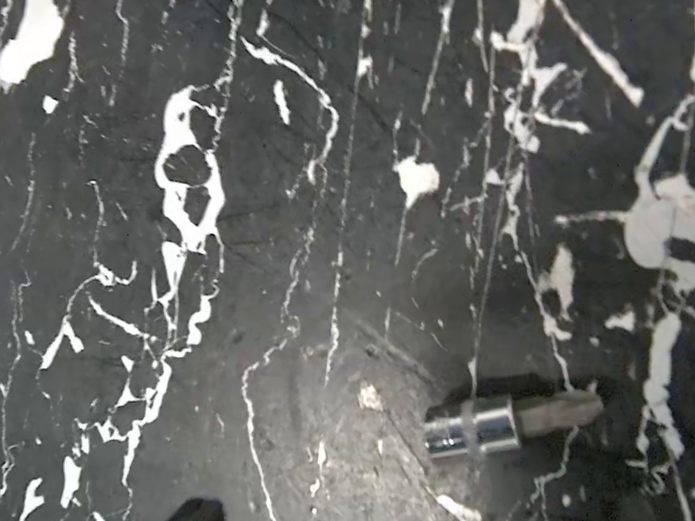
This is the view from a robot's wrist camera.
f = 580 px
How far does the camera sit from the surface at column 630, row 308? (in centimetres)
11.4 centimetres
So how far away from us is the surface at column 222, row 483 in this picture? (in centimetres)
16.9 centimetres
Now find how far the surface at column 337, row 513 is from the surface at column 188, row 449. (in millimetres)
48 millimetres
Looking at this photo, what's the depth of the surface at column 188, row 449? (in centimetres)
17.5 centimetres
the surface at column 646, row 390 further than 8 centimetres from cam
yes
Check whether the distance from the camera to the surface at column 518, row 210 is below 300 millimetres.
yes
